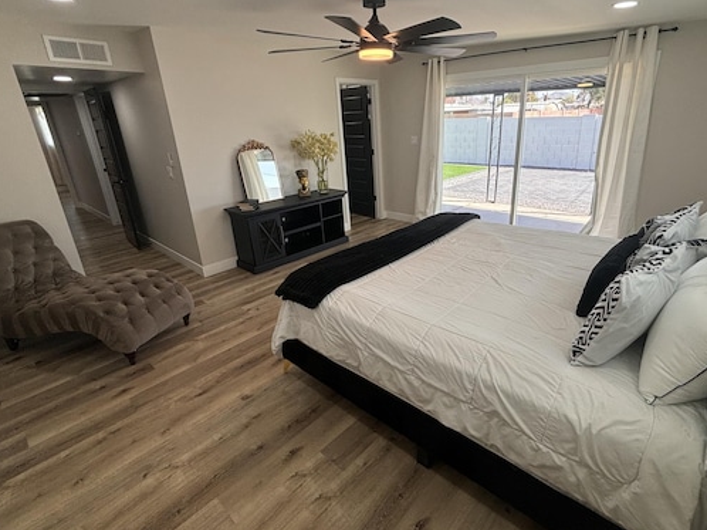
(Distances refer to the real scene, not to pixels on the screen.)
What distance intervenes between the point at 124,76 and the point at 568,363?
15.4ft

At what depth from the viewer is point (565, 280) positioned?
1925 mm

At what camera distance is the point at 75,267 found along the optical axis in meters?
3.71

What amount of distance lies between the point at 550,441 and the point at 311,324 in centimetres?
131

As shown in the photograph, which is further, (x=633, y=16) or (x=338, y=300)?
(x=633, y=16)

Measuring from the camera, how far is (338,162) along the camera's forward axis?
4.92 m

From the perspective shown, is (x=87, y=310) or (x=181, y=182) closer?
(x=87, y=310)

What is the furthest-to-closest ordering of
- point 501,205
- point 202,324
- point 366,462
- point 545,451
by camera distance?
point 501,205, point 202,324, point 366,462, point 545,451

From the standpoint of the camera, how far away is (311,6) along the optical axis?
253cm

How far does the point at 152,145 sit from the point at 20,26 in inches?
50.0

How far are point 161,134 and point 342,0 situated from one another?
2.38 m

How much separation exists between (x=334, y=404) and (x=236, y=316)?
1.45 metres

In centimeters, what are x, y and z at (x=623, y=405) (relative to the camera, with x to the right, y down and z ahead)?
(88, 45, 107)

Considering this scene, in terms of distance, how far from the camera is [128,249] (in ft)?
17.1

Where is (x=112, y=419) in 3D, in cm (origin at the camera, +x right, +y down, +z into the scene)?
(-137, 89, 225)

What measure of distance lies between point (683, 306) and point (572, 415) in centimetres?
50

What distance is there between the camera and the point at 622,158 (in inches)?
133

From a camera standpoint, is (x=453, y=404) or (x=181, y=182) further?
(x=181, y=182)

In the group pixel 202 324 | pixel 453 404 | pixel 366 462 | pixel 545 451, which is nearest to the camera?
pixel 545 451

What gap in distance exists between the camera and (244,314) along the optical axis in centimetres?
326

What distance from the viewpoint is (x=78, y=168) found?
7208 millimetres

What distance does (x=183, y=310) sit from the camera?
2.90 m

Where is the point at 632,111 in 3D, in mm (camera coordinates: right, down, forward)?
(2850, -1564, 3209)
